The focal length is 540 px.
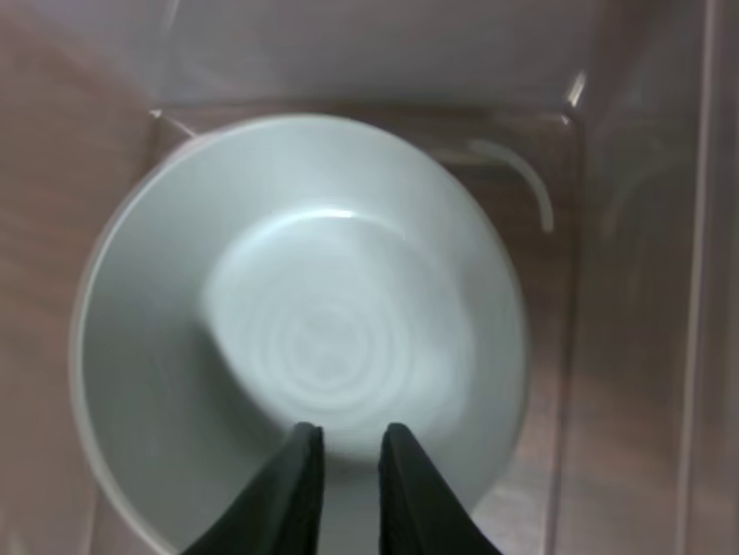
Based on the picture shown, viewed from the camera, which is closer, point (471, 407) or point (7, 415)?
point (471, 407)

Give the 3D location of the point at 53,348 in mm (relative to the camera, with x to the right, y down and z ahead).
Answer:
(-126, 28, 207)

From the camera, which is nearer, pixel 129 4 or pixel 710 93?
pixel 710 93

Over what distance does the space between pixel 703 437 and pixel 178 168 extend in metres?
0.164

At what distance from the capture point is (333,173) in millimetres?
146

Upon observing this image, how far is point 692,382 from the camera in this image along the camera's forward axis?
0.516ft

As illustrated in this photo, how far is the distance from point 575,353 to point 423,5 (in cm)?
12.5

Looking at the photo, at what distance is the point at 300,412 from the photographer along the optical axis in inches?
6.48

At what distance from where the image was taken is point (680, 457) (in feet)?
0.513

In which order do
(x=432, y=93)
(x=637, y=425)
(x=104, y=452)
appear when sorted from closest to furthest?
(x=104, y=452) → (x=637, y=425) → (x=432, y=93)

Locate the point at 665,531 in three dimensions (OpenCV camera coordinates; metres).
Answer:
(0.084, 0.072, 0.156)

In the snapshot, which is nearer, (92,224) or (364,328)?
(364,328)

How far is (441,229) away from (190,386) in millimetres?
88

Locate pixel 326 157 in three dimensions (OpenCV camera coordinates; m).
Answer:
(-0.012, -0.032, 0.142)

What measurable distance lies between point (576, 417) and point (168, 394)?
0.122 meters

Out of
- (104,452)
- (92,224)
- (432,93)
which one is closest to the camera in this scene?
(104,452)

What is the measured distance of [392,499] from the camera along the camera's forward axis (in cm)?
8.0

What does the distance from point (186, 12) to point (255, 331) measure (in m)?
0.131

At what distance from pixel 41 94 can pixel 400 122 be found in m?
0.155

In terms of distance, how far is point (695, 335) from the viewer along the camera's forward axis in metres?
0.158

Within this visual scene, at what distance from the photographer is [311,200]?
0.154 meters

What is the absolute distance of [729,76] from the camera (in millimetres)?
161

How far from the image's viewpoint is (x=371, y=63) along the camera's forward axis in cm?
18.5
